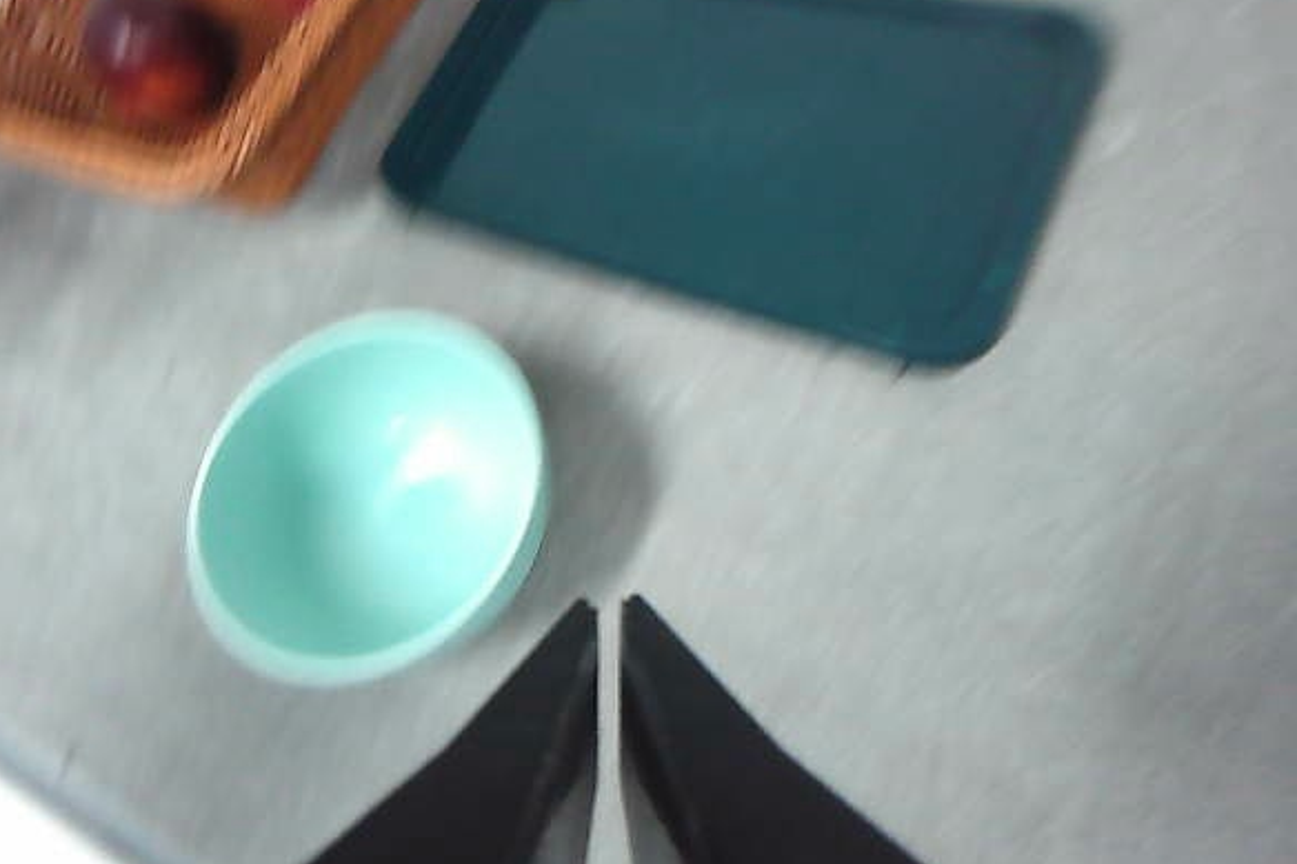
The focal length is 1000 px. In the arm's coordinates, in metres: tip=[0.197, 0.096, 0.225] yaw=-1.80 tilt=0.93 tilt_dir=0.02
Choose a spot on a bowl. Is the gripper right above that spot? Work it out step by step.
Bowl: pixel (367, 494)
Where the gripper would land: (819, 827)
Offset right in the picture ≈ -0.156 m
Offset up in the picture ≈ 0.118 m
Picture right, in the arm's axes = (cos(yaw), sin(yaw)) = (cos(-1.80), sin(-1.80)) = (-0.227, -0.974)
Picture up, in the arm's axes = (-sin(yaw), cos(yaw)) = (0.974, -0.227)
Move = offset right · picture right + offset up · picture up = -0.156 · (-0.227, -0.974) + 0.118 · (0.974, -0.227) = (0.150, 0.125) m
New position = tip + move = (0.197, 0.096) + (0.150, 0.125) = (0.347, 0.221) m
Length of the move = √(0.150² + 0.125²) = 0.195 m
Lined up (within 0.02 m)? 0.195 ≥ 0.02, so no
